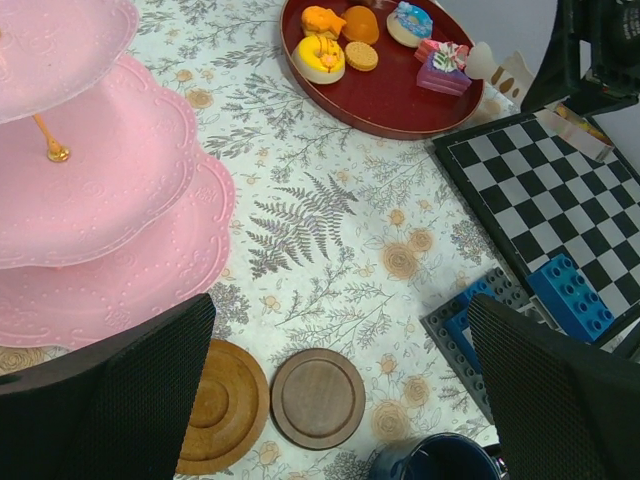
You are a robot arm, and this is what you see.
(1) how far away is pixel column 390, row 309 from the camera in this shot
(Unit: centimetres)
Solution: It's about 45.4 cm away.
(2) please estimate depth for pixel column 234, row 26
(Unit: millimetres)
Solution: Depth: 580 mm.
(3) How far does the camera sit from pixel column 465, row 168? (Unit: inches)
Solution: Depth: 21.2 in.
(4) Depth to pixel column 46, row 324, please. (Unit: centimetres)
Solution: Approximately 36.7 cm.
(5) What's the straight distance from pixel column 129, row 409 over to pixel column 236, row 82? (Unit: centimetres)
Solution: Around 50.5 cm, point to point.
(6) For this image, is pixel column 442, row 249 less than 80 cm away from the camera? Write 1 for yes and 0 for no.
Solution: 1
